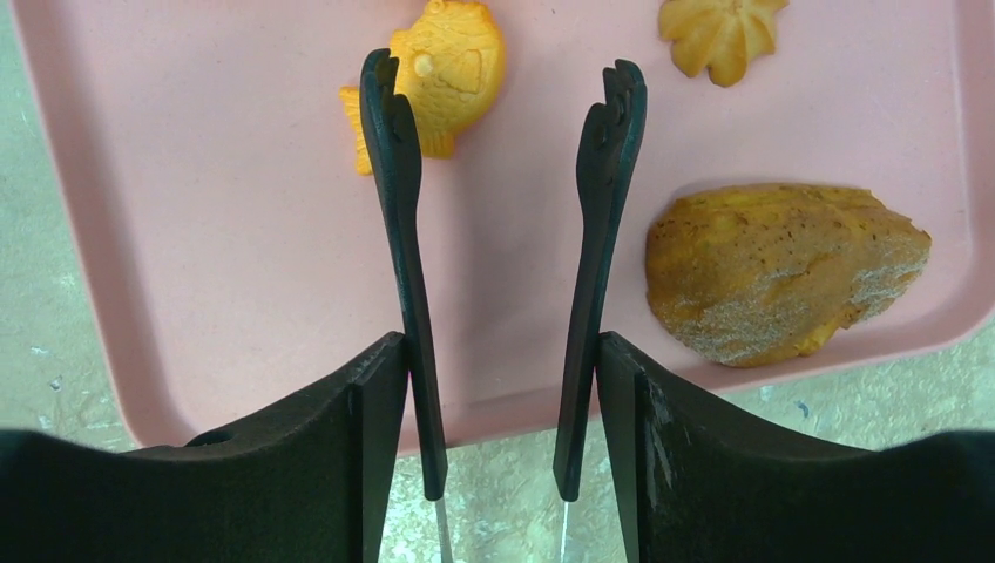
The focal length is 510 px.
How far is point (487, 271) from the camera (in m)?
0.18
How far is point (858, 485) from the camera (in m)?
0.04
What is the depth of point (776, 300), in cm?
15.6
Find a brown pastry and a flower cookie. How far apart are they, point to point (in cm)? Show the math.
Brown pastry: at (780, 270), depth ≈ 15.4 cm
Flower cookie: at (718, 29), depth ≈ 16.7 cm
Difference in the image plane ≈ 8.1 cm
Depth difference = 16.7 - 15.4 = 1.3 cm
Straight-line distance = √(difference in the image plane² + depth difference²) = √(8.1² + 1.3²) = 8.2 cm
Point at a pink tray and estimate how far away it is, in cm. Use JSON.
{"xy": [211, 176], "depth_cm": 16.9}
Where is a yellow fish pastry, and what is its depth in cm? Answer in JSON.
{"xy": [452, 65], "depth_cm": 15.8}
